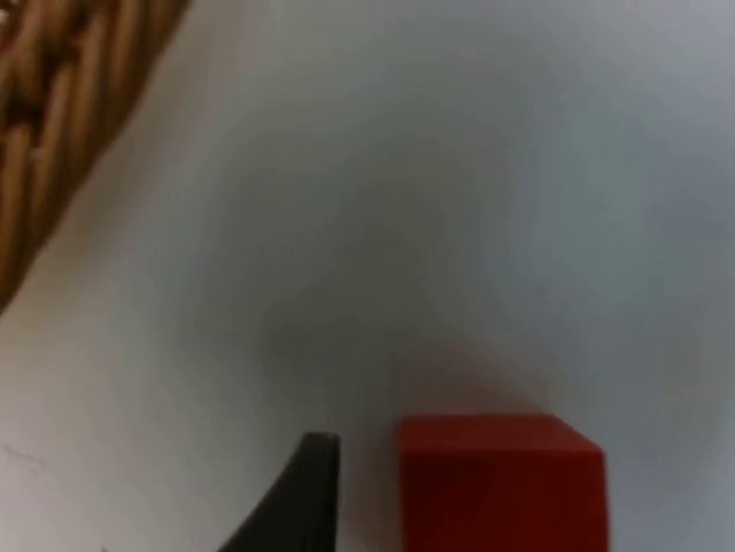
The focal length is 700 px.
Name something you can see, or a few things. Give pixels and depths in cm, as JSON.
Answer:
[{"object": "cube", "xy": [500, 483], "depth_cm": 17.3}]

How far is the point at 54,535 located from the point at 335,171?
0.15m

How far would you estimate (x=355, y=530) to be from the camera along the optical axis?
0.736 feet

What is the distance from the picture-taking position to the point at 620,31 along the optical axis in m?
0.23

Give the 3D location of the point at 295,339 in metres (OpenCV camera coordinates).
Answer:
(-0.023, 0.014, 0.227)

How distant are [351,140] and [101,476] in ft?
0.45

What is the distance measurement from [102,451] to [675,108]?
215 mm

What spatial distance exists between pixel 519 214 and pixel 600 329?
45mm

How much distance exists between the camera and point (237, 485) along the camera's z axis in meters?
0.23

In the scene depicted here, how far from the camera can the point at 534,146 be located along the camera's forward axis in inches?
8.92

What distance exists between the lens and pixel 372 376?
0.741 ft

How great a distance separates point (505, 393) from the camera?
22.4cm

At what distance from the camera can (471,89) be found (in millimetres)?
228

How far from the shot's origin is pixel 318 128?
0.23 metres

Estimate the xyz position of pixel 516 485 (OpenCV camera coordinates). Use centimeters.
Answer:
(3.7, 4.7, 17.3)
